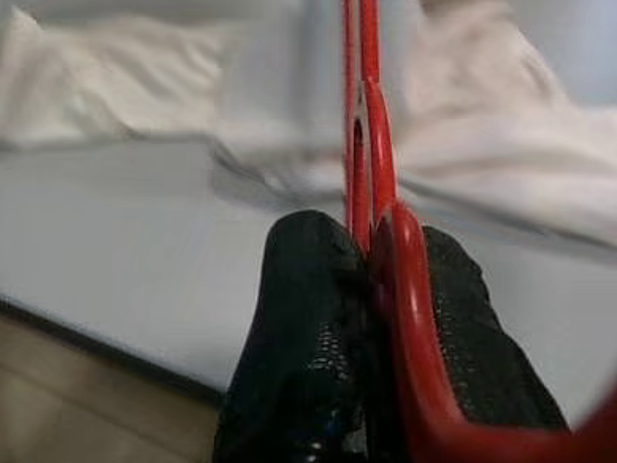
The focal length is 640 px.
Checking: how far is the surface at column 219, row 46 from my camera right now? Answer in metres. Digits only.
0.398

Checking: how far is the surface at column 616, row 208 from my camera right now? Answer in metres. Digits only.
0.264

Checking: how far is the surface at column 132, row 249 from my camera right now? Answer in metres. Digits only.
0.289

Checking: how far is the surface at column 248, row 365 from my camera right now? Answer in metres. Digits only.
0.067

